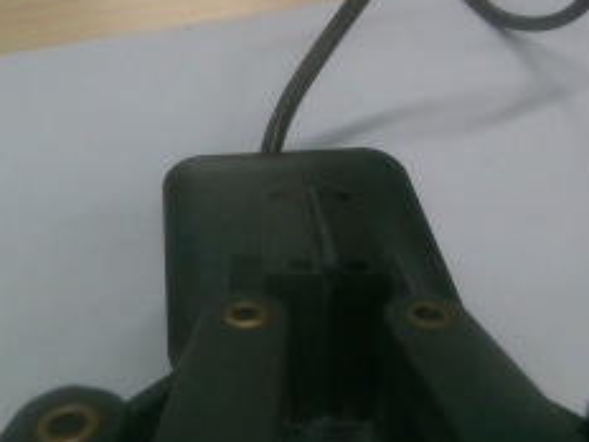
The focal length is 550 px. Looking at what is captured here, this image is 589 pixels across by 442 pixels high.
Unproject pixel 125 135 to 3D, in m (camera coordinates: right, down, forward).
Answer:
(-0.068, -0.034, 0.214)

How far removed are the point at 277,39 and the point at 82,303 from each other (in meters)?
0.157

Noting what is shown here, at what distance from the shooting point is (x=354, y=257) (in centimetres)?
8.2

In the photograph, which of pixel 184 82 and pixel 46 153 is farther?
pixel 184 82

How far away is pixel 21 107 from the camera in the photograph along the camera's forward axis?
0.716 feet

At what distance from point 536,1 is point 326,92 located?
15.1 cm

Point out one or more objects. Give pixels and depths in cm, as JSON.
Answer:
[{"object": "box", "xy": [211, 219], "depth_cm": 9.9}]

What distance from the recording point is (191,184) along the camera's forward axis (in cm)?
11.2

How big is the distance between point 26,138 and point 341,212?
6.47 inches

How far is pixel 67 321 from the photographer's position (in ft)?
0.544

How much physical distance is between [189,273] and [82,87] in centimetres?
17.0

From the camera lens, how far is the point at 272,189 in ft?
0.350

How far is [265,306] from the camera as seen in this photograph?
0.245ft

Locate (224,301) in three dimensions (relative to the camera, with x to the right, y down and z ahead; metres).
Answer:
(-0.010, 0.011, 0.076)

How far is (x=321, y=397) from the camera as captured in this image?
83mm

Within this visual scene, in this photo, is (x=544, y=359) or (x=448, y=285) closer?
(x=448, y=285)

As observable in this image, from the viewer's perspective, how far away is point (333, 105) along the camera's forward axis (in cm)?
23.7
